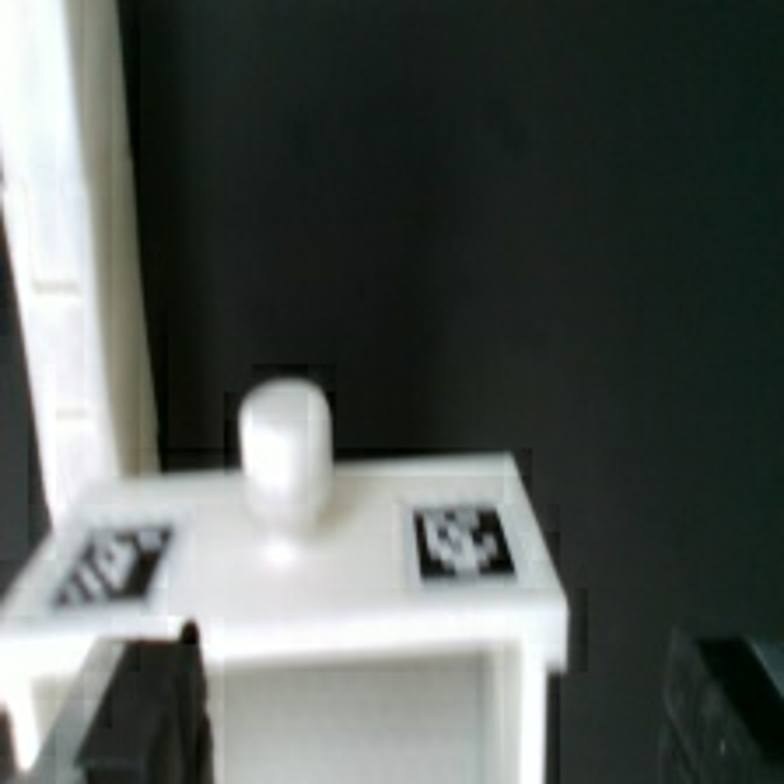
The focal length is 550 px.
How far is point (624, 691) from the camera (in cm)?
21.8
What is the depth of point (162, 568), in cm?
11.7
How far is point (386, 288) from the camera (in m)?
0.180
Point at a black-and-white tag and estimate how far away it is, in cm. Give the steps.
Position in the image: (463, 544)
Opposite edges: (413, 548), (504, 541)
Apparent size = √((504 − 413)² + (548 − 541)²) = 91 px
Real size ≈ 2.0 cm
Depth = focal length × real size ÷ apparent size = 550 × 2.0 ÷ 91 = 12.1 cm
